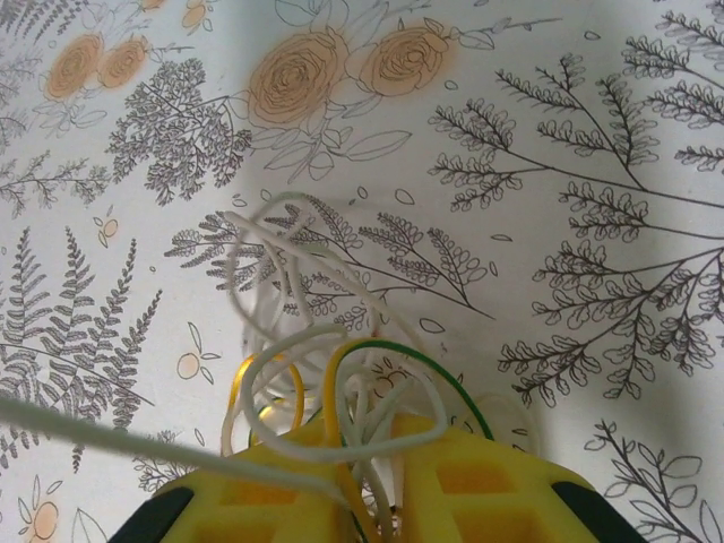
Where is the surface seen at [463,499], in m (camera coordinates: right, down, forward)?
(0.014, 0.032, 0.061)

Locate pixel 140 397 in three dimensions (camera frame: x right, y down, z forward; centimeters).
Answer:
(-7.0, 3.9, 13.6)

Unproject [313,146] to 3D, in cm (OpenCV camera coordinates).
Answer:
(-1.6, -4.0, 14.1)

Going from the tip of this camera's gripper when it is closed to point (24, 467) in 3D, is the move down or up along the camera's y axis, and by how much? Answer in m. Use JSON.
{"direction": "down", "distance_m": 0.030}

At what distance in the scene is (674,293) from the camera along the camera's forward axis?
0.09 m

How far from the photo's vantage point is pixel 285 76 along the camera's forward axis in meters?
0.16

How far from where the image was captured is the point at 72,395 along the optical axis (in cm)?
14.8

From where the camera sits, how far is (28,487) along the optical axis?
0.14 meters

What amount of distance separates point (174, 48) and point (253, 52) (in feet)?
0.16

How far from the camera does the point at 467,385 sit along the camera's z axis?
0.10m

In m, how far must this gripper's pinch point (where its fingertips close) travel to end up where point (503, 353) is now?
0.04

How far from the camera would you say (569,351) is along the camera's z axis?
0.306 feet

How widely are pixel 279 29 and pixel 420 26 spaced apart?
0.06 meters

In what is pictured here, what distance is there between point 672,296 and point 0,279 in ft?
0.79

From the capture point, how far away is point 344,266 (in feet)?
0.40

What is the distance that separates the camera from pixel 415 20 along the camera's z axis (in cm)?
14.1

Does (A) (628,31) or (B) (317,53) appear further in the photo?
(B) (317,53)

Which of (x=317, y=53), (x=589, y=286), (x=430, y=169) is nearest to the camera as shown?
(x=589, y=286)

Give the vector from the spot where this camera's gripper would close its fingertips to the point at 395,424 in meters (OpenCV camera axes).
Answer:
(0.005, -0.005, -0.005)

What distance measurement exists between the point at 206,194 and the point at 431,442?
0.12 metres

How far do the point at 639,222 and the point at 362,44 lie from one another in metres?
0.10

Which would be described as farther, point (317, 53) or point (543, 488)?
point (317, 53)

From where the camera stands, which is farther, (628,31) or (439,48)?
(439,48)

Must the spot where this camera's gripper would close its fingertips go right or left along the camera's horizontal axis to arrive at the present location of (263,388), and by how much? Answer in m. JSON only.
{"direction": "left", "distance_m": 0.029}

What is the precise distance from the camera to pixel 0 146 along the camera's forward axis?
0.23 metres

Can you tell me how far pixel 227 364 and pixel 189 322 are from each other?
2.2 cm

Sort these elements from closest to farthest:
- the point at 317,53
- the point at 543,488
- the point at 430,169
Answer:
the point at 543,488 → the point at 430,169 → the point at 317,53
